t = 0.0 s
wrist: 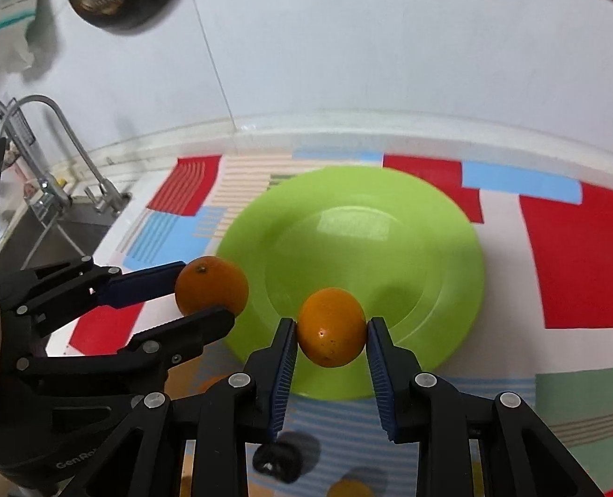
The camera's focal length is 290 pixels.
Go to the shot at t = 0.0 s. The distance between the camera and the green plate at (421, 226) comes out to 231 mm.
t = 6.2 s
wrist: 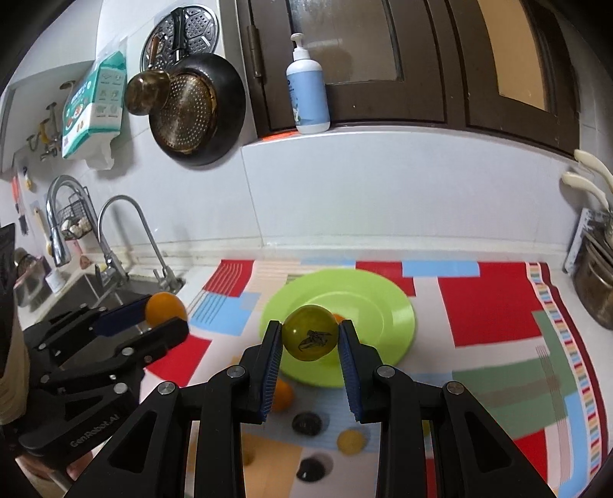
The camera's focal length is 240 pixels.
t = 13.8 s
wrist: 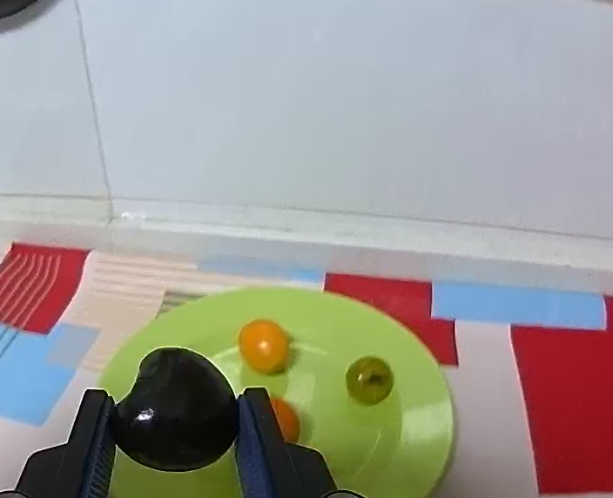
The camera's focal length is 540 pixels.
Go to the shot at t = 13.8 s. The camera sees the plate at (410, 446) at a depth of 290 mm.
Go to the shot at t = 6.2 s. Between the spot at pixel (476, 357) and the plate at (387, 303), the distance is 158 mm.
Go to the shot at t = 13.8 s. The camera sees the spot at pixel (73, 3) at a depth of 344 mm.
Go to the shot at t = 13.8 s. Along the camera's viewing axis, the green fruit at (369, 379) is 318 mm out.
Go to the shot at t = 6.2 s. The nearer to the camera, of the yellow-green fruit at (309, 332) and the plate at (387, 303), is the yellow-green fruit.
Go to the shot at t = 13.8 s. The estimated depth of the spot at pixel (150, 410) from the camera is 104 mm.
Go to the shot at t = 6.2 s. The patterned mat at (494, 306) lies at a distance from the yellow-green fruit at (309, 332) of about 354 mm.
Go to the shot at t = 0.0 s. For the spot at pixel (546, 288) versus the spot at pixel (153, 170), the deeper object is the spot at pixel (153, 170).
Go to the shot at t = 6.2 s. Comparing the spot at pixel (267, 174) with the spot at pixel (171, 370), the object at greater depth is the spot at pixel (267, 174).
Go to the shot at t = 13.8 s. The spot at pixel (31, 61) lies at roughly 372 mm from the camera.
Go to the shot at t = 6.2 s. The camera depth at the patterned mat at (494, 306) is 293 mm.
